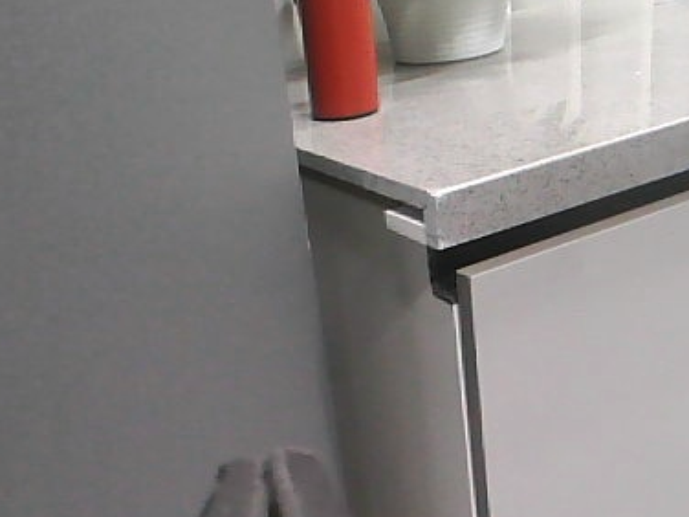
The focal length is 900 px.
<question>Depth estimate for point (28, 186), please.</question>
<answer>roughly 0.49 m</answer>
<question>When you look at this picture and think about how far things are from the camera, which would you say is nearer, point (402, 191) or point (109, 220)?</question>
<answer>point (109, 220)</answer>
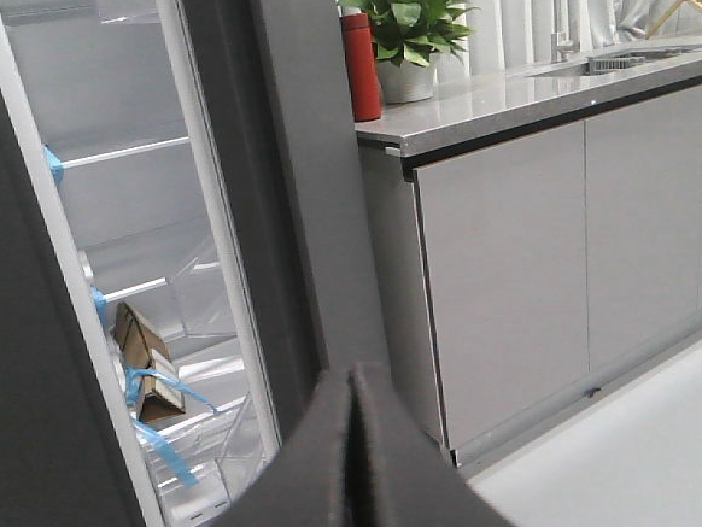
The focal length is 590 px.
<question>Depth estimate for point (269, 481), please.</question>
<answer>roughly 0.08 m</answer>
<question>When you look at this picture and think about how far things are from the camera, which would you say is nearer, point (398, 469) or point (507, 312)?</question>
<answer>point (398, 469)</answer>
